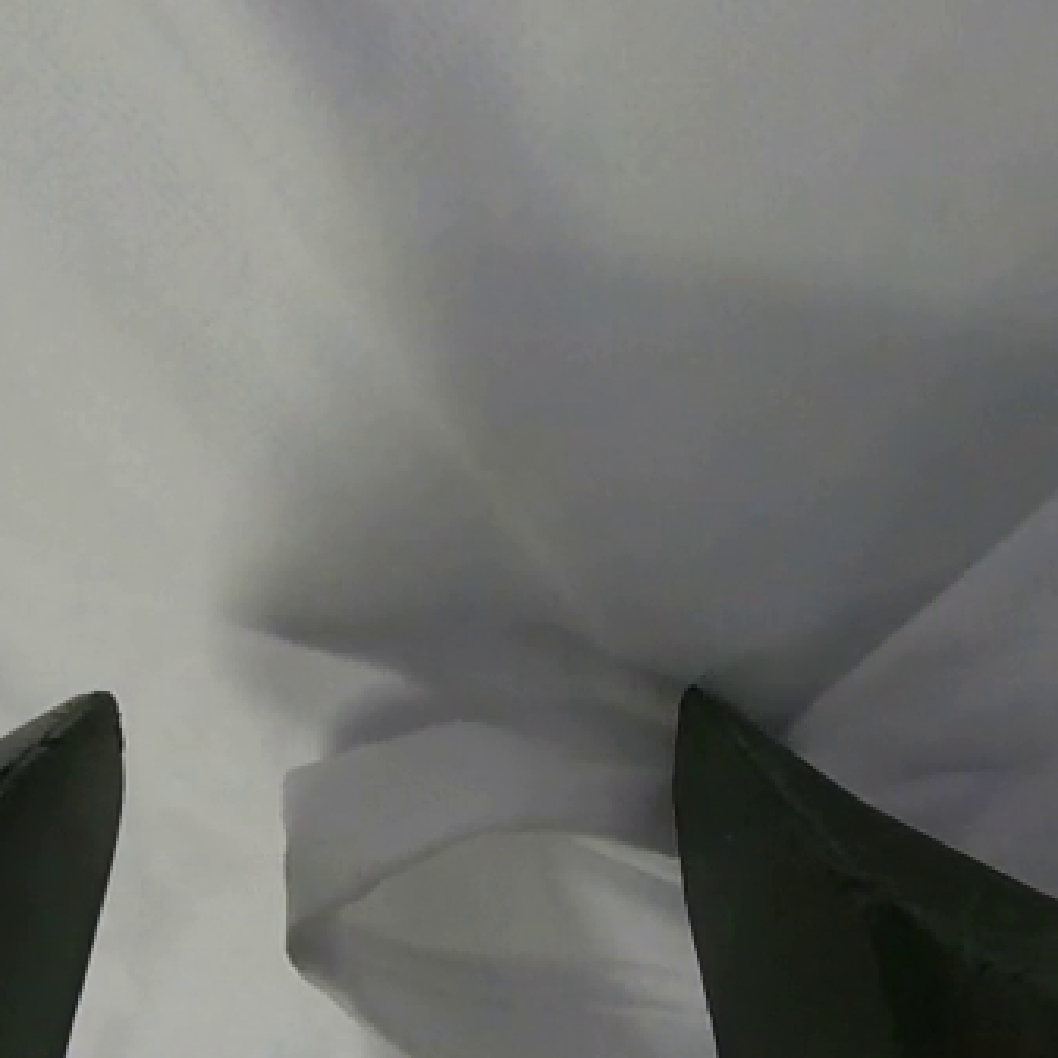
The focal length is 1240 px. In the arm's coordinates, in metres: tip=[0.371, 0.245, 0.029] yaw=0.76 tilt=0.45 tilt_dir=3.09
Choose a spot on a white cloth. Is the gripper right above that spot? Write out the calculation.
White cloth: at (387, 302)
Spot straight below the gripper: (427, 665)
Offset right in the image: about -0.004 m
Offset up in the image: about 0.048 m
Image right, in the arm's axes = (cos(yaw), sin(yaw)) = (cos(0.76), sin(0.76)) = (0.725, 0.689)
Image up, in the arm's axes = (-sin(yaw), cos(yaw)) = (-0.689, 0.725)
Move = offset right * image right + offset up * image up = -0.004 * (0.725, 0.689) + 0.048 * (-0.689, 0.725) = (-0.036, 0.032) m
Target = tip + move = (0.371, 0.245) + (-0.036, 0.032) = (0.335, 0.277) m
Distance to move = sqrt((-0.036)^2 + 0.032^2) = 0.048 m
Lined up (within 0.02 m)? 0.048 >= 0.02, so no
